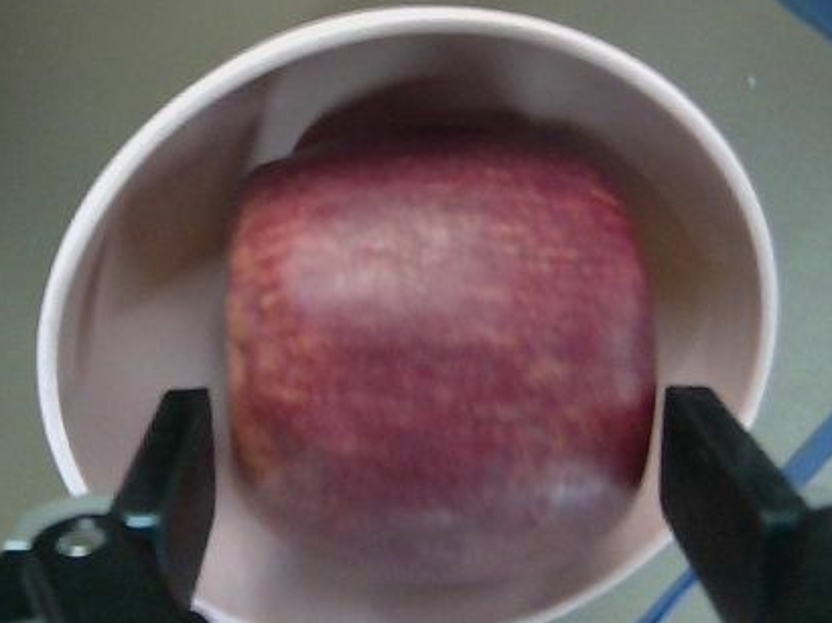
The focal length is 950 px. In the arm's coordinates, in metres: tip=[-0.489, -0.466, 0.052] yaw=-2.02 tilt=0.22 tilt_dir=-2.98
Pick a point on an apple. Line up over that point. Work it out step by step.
Apple: pixel (443, 360)
Spot straight below the gripper: (435, 433)
Error right in the picture: about -0.001 m
Error up in the picture: about 0.023 m
Picture right, in the arm's axes = (cos(yaw), sin(yaw)) = (cos(-2.02), sin(-2.02)) = (-0.434, -0.901)
Picture up, in the arm's axes = (-sin(yaw), cos(yaw)) = (0.901, -0.434)
Move = error right * picture right + error up * picture up = -0.001 * (-0.434, -0.901) + 0.023 * (0.901, -0.434) = (0.021, -0.009) m
New position = tip + move = (-0.489, -0.466) + (0.021, -0.009) = (-0.468, -0.475) m
Length of the move = sqrt(0.021^2 + (-0.009)^2) = 0.023 m
Already lined up (within 0.02 m)? 0.023 >= 0.02, so no
